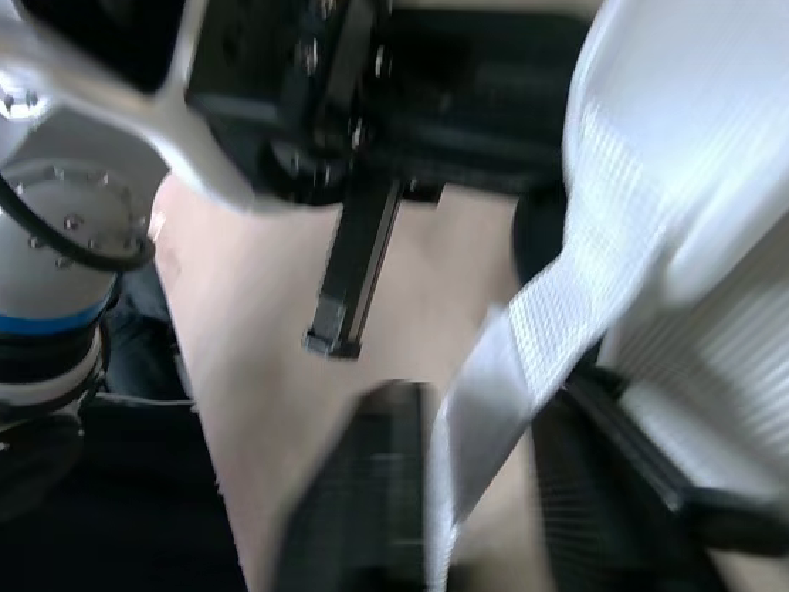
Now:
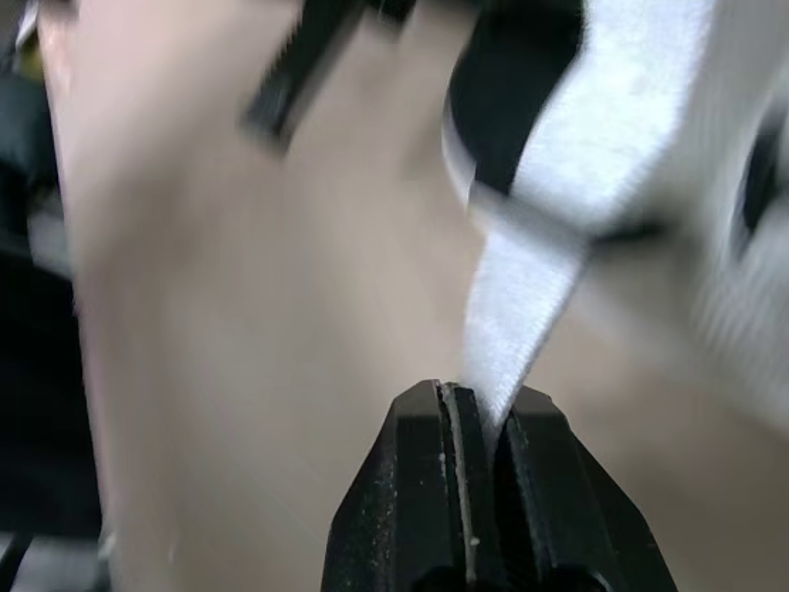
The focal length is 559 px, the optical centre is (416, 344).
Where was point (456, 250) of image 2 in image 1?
hidden
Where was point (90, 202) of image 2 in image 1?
[209, 391]
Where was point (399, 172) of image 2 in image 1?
[477, 329]
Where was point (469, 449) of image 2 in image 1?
on the gripper
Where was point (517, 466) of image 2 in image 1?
on the gripper
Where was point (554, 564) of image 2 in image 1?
on the gripper
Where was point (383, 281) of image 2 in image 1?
hidden
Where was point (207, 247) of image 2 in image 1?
[315, 430]
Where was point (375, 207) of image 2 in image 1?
[462, 371]
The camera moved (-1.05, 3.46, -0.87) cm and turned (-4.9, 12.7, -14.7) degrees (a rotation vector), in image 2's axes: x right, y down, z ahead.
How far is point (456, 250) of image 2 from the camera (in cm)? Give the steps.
Match in image 1: hidden, so can't triangulate
Depth ≈ 15.2 cm
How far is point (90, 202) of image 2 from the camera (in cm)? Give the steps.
Match in image 1: (209, 391)
Lens distortion: small
Without the rotation = (209, 391) rotated by (4.9, -12.7, 14.7) degrees = (54, 269)
Shift in y = 269 − 202 = 67 px
Pixels from centre = 269 − 344 = -75 px
Depth = (focal length × move down − pixels from centre × move ahead) / shift = (559 × 3.46 − (-75) × (-0.87)) / 67 = (1934.14 − 65.25) / 67 = 1868.89 / 67 = 27.9 cm
